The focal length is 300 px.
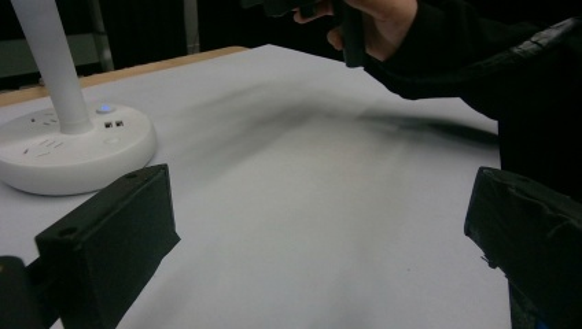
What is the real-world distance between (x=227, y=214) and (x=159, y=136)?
0.463 ft

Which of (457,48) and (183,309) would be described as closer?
(183,309)

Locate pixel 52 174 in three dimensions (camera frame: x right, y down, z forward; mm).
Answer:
(-169, 7, 210)

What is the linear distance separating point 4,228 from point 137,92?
25.0 cm

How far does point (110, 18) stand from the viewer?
1.160 metres

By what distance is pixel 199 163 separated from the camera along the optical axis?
277mm

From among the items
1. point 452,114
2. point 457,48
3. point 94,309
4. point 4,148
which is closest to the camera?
point 94,309

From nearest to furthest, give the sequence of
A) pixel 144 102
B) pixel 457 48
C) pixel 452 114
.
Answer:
pixel 457 48 < pixel 144 102 < pixel 452 114

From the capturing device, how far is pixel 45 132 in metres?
0.241

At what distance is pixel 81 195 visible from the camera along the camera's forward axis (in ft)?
0.738

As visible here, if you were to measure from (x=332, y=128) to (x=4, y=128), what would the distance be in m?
0.313

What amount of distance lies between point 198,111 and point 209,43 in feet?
3.164

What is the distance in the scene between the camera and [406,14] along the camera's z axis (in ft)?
0.937

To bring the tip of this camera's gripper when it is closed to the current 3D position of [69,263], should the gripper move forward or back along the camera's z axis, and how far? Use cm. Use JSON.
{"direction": "back", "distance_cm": 5.5}

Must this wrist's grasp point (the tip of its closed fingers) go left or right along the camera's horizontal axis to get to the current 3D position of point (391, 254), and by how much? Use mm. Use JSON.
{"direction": "right", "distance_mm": 61}

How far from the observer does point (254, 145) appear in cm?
31.4

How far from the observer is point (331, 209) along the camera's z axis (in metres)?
0.242

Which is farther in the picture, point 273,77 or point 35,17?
point 273,77

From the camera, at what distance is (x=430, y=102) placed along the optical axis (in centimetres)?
48.1

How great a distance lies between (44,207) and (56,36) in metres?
0.122

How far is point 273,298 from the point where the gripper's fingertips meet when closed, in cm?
9.3

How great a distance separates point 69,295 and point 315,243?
164 millimetres

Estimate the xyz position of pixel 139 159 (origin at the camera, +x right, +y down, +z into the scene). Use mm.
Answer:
(-127, -4, 248)

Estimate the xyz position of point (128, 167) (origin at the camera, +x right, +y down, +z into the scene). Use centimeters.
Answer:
(-13.2, 0.3, 24.0)

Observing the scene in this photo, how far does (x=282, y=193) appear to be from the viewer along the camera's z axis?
0.253 m

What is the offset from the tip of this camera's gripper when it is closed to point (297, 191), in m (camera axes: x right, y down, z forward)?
(-0.004, 0.015, 0.144)

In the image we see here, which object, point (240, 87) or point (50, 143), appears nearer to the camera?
point (50, 143)
